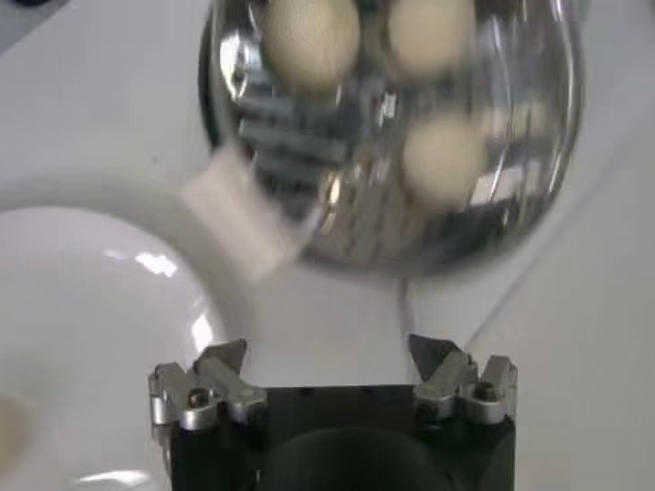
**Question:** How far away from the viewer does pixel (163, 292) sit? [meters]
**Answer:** 0.455 m

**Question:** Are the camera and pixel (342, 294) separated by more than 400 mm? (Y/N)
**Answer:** Y

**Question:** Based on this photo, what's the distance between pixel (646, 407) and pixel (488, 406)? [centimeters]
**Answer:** 78.0 cm

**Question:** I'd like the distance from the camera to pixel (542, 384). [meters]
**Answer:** 0.651 m

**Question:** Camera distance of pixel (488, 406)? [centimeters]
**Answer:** 14.9 cm

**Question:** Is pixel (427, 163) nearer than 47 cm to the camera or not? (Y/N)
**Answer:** Y

